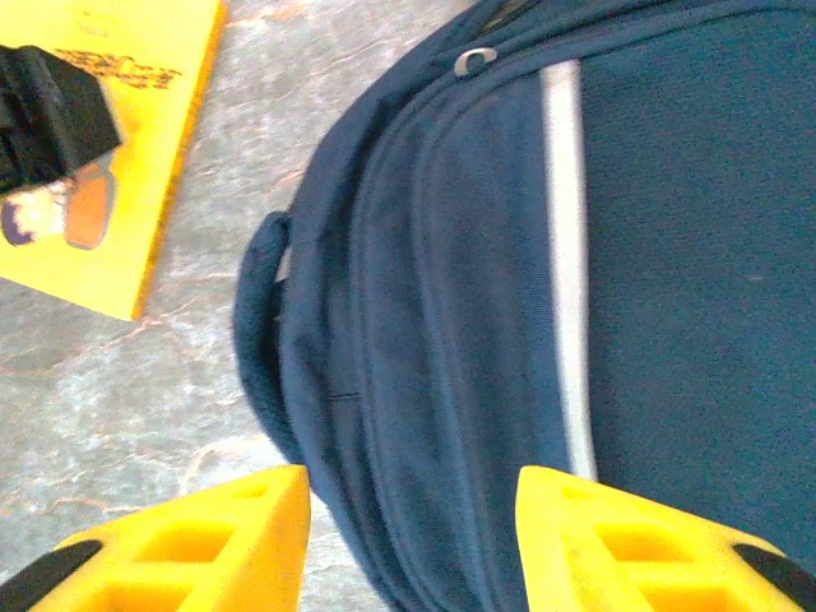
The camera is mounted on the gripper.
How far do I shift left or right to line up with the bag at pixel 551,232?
Right: 5.0 cm.
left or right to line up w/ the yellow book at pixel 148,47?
Left.
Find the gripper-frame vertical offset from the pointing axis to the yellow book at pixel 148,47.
Up: 8.0 cm.
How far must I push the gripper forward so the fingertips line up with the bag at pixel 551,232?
About 10.4 cm.
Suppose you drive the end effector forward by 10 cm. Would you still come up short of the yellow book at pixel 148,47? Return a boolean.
True
